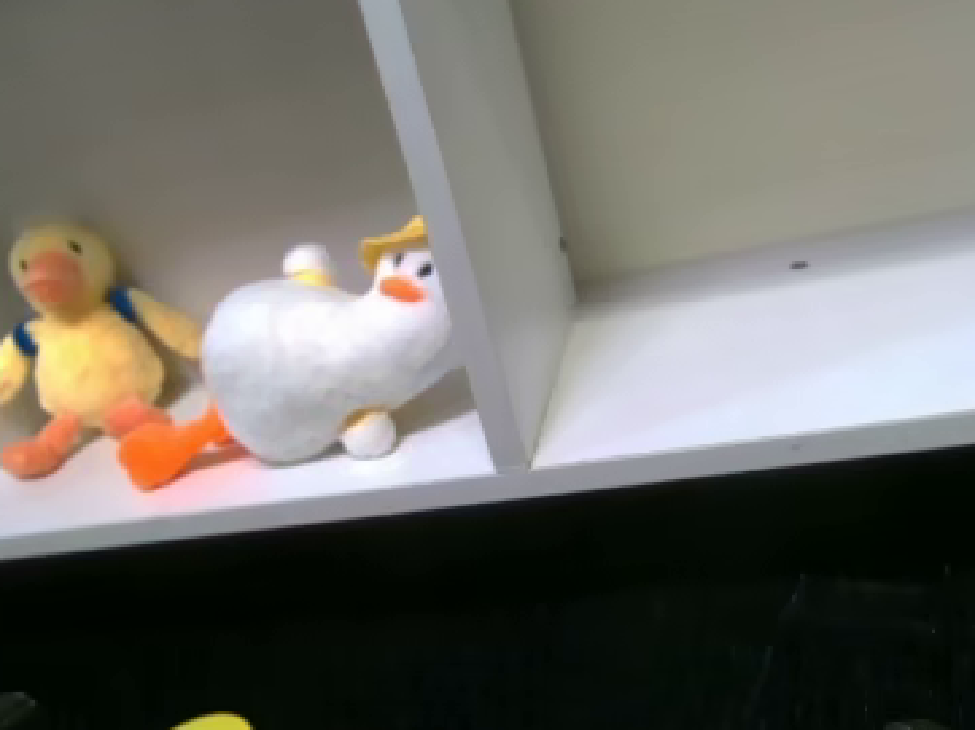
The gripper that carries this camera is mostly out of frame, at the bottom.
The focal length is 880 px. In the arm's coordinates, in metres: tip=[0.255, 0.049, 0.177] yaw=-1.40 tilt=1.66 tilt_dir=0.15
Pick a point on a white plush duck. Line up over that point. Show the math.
White plush duck: pixel (319, 351)
Spot straight below the gripper: below the image
Error right in the image ≈ -0.080 m
Error up in the image ≈ 0.211 m
Image right, in the arm's axes = (cos(yaw), sin(yaw)) = (cos(-1.40), sin(-1.40)) = (0.170, -0.985)
Image up, in the arm's axes = (-sin(yaw), cos(yaw)) = (0.985, 0.170)
Move = error right × image right + error up × image up = -0.080 × (0.170, -0.985) + 0.211 × (0.985, 0.170) = (0.194, 0.115) m
Goal = tip + move = (0.255, 0.049) + (0.194, 0.115) = (0.449, 0.164) m
Distance to move = √(0.194² + 0.115²) = 0.226 m
Lined up already (within 0.02 m)? 0.226 ≥ 0.02, so no
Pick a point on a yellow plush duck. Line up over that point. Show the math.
Yellow plush duck: pixel (103, 370)
Spot straight below the gripper: below the image
Error right in the image ≈ -0.204 m
Error up in the image ≈ 0.280 m
Image right, in the arm's axes = (cos(yaw), sin(yaw)) = (cos(-1.40), sin(-1.40)) = (0.170, -0.985)
Image up, in the arm's axes = (-sin(yaw), cos(yaw)) = (0.985, 0.170)
Move = error right × image right + error up × image up = -0.204 × (0.170, -0.985) + 0.280 × (0.985, 0.170) = (0.241, 0.249) m
Goal = tip + move = (0.255, 0.049) + (0.241, 0.249) = (0.496, 0.298) m
Distance to move = √(0.241² + 0.249²) = 0.347 m
Lined up already (within 0.02 m)? 0.347 ≥ 0.02, so no
